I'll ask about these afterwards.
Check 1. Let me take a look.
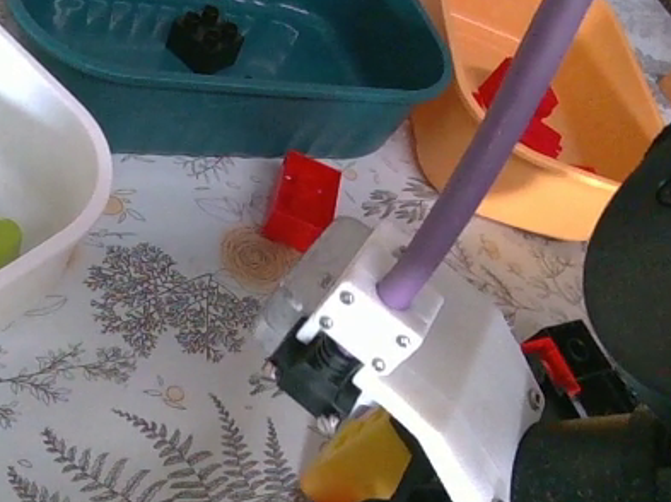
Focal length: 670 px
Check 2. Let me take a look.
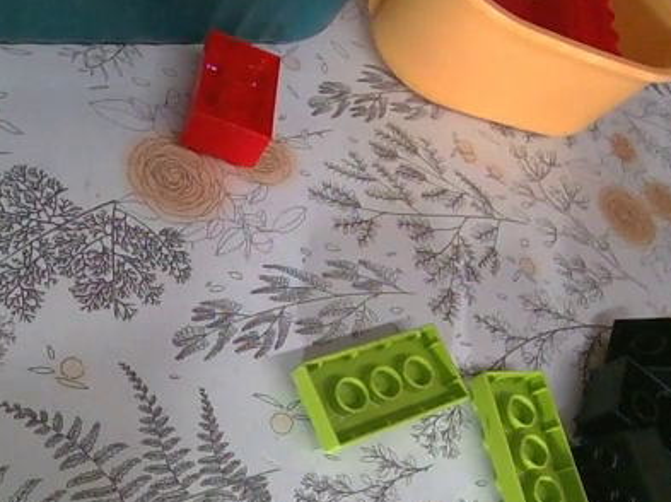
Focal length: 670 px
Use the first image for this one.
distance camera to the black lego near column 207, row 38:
38.0 cm
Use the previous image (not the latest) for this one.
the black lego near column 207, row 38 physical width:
4.1 cm
